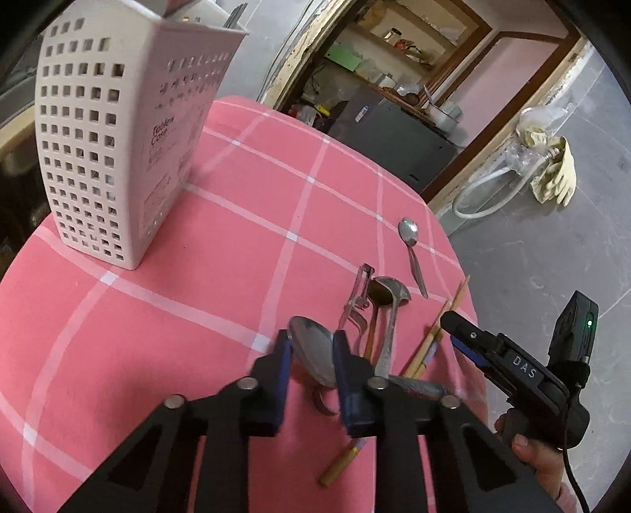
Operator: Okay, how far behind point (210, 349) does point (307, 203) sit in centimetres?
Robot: 13.0 centimeters
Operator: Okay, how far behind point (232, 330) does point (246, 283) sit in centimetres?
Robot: 2.7 centimeters
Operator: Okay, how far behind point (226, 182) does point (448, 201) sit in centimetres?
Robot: 57.5 centimeters
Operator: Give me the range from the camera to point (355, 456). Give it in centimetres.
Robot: 11.2 centimeters
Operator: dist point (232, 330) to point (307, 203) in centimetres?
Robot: 16.3 centimeters
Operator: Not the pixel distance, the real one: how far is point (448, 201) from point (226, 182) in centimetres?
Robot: 84.8 centimeters
